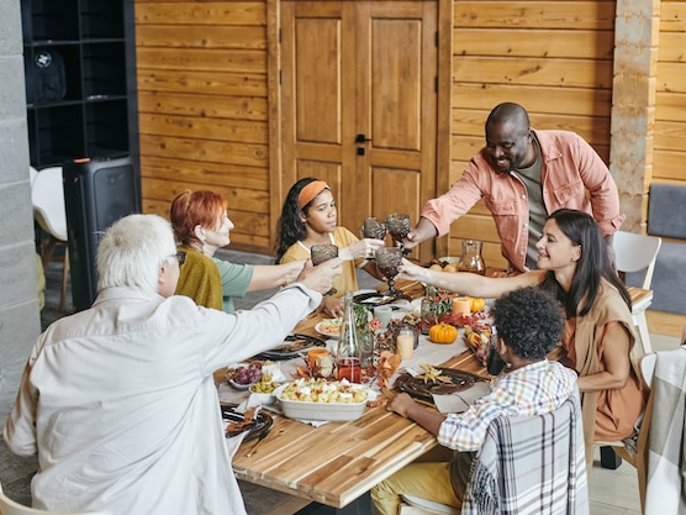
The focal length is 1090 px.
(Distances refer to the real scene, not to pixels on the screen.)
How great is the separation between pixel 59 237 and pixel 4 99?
1.57 metres

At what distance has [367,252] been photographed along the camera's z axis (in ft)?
12.9

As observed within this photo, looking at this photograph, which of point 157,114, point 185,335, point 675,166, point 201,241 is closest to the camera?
point 185,335

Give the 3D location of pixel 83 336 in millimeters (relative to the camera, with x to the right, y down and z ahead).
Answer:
(-610, 186, 2556)

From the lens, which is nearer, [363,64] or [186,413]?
[186,413]

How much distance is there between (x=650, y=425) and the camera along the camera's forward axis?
3322mm

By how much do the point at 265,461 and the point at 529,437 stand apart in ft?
2.24

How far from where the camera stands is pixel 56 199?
7315mm

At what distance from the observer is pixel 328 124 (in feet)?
25.8

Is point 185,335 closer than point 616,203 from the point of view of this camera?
Yes

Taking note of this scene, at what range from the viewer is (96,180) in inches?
235

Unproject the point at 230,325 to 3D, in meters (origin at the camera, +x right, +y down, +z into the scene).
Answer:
(-0.28, 0.17, 2.68)

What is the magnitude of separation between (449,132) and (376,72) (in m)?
0.72

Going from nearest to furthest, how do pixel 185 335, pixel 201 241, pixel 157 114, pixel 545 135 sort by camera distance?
pixel 185 335 → pixel 201 241 → pixel 545 135 → pixel 157 114

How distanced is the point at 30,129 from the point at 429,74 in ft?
10.3

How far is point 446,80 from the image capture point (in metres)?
7.19

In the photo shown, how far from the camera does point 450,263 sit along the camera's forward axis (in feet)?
15.1

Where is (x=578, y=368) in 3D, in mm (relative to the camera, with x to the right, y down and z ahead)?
(769, 363, 3544)

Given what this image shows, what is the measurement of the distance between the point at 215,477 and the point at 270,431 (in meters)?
0.35

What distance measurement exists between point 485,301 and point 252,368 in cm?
123

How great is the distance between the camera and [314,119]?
792cm

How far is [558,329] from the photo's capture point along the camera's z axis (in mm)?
2969
